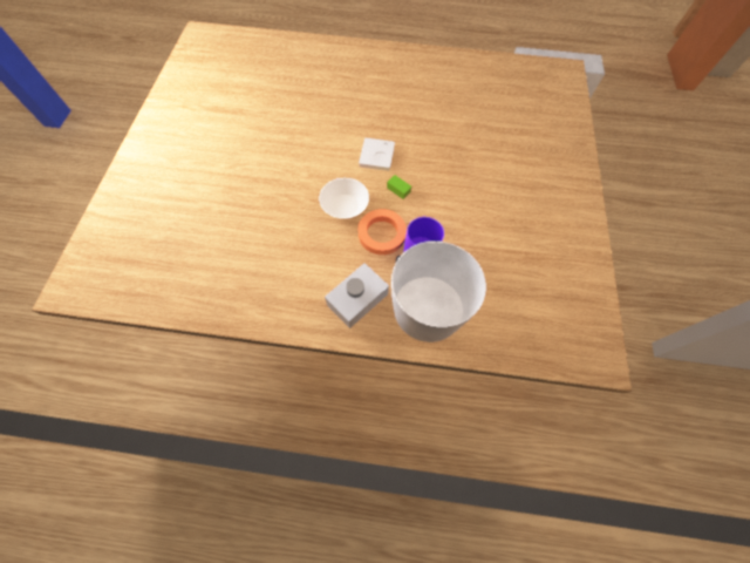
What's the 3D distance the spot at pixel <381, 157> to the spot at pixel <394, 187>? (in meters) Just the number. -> 0.114
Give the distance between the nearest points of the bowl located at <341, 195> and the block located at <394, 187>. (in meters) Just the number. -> 0.062
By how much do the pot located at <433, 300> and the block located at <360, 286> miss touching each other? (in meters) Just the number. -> 0.015
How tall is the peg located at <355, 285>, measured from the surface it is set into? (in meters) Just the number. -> 0.021
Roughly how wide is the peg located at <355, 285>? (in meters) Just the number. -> 0.038
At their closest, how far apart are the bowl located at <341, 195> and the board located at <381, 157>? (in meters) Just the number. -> 0.076
